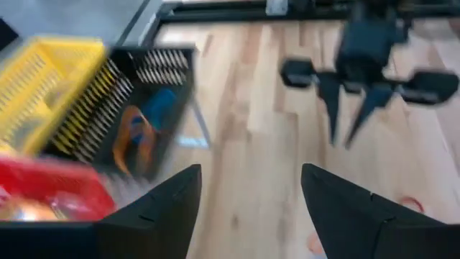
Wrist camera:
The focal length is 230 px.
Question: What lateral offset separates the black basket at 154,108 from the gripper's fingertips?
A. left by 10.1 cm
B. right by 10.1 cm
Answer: A.

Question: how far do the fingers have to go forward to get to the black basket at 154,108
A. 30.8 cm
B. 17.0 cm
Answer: B.

